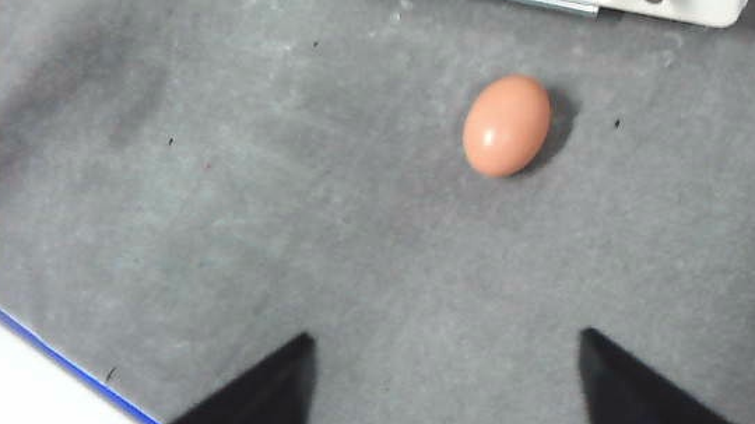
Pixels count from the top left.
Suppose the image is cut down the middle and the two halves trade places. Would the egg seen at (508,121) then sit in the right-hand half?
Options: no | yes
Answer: no
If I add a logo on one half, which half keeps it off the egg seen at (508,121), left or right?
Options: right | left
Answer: left
